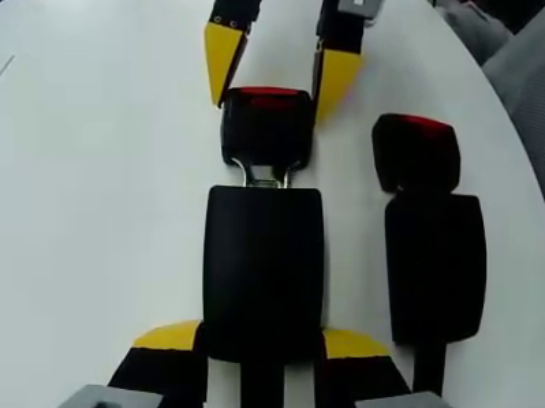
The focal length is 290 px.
Operator: From where this photo was taken, how far away is point (45, 141)?
Robot: 16.9 cm
Operator: Depth estimate for point (288, 390), please.
Robot: 11.8 cm
Operator: Camera-wise, point (320, 352) or point (217, 130), which is closer?
Robot: point (320, 352)
Operator: I'd like to know the distance between point (45, 141) and point (339, 354).
Robot: 23.5 cm
Operator: Estimate the camera's range to point (180, 88).
Robot: 19.2 cm
Operator: Point (481, 104) — depth?
Robot: 21.1 cm
